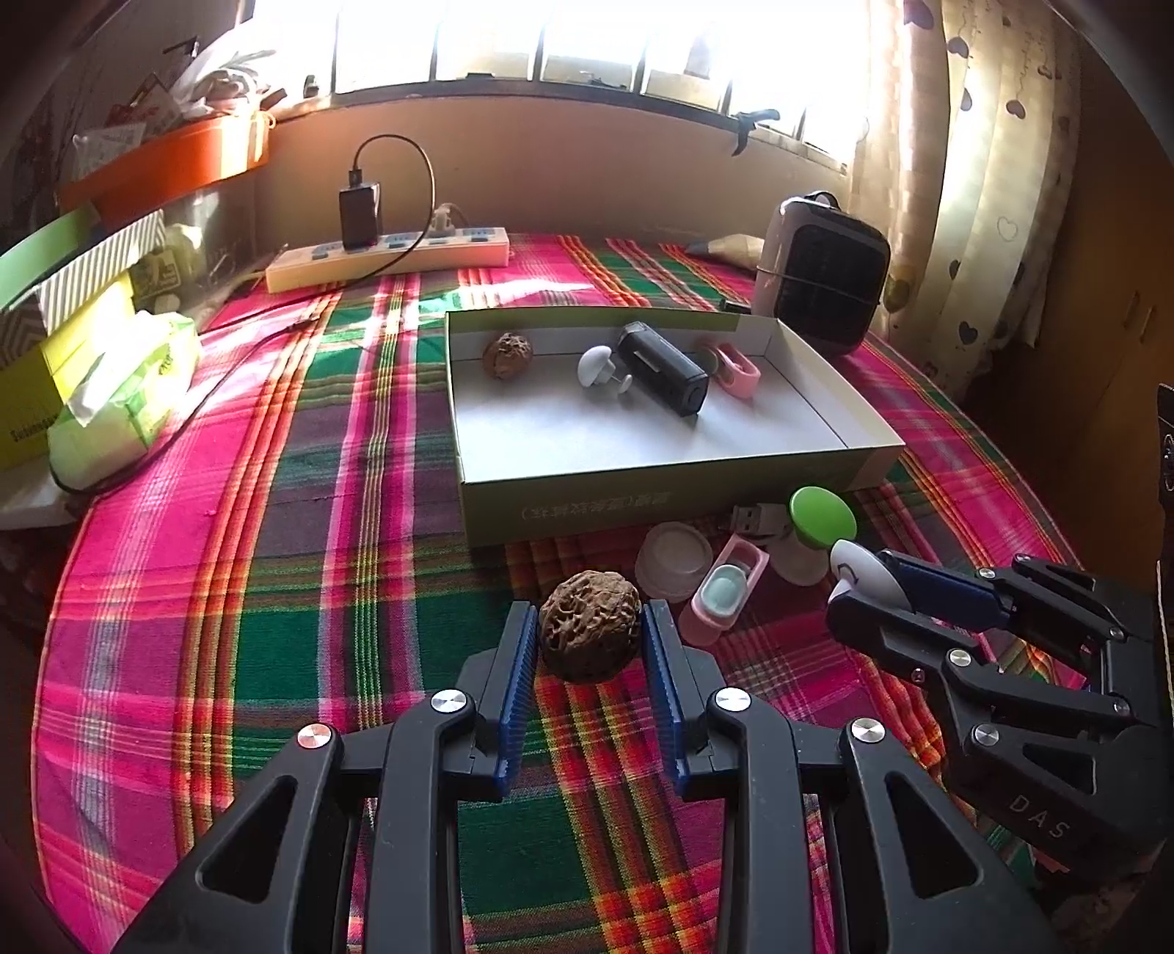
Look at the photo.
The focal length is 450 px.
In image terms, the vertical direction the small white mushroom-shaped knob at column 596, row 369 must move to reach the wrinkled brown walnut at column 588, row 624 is down.
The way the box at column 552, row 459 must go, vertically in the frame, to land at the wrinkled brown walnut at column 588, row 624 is down.
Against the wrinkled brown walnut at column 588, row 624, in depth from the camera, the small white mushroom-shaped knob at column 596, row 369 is farther.
